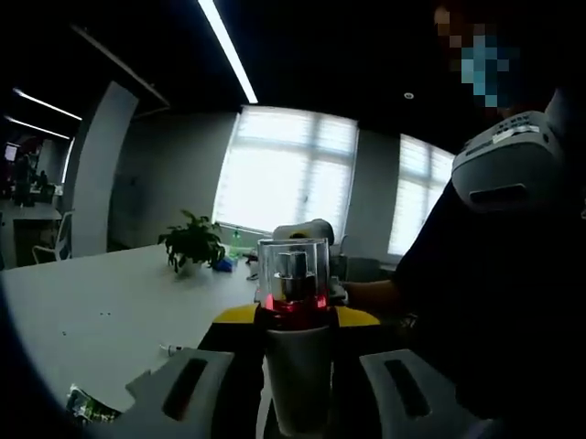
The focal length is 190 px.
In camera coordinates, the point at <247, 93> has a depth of 77.2 in.
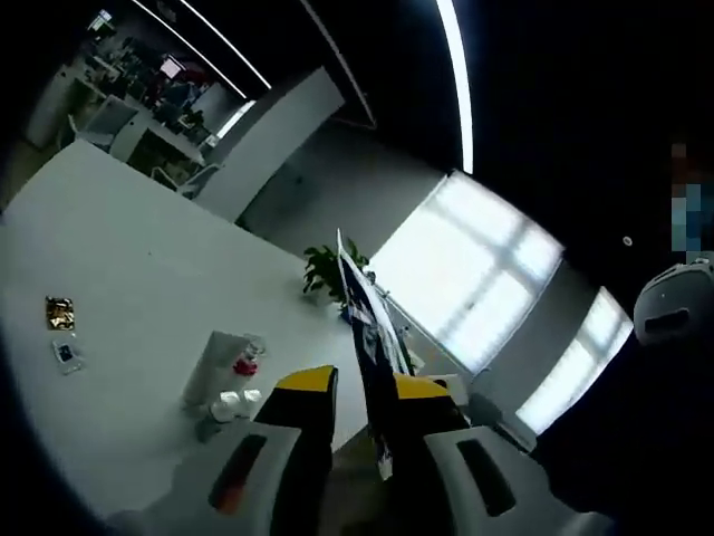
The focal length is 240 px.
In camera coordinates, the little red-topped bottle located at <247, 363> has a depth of 11.0 in.
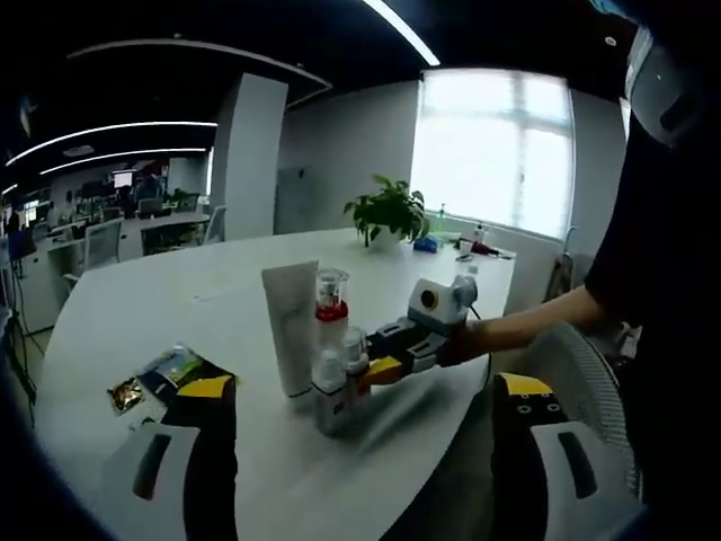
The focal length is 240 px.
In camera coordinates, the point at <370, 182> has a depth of 109.0 in.
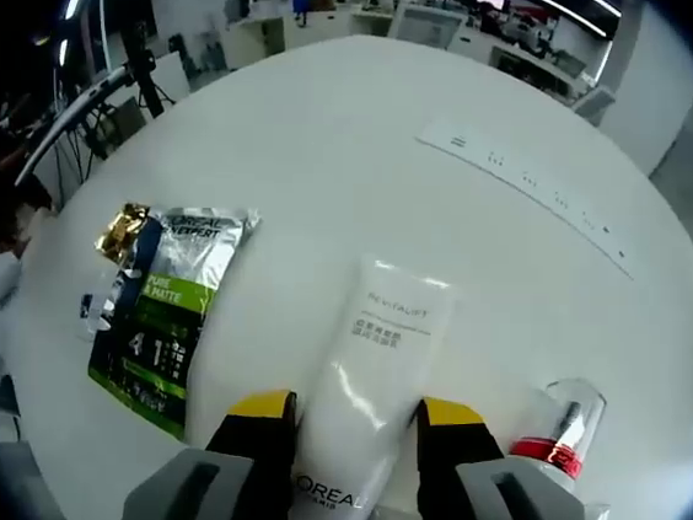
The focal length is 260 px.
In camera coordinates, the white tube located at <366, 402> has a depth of 3.9 in.
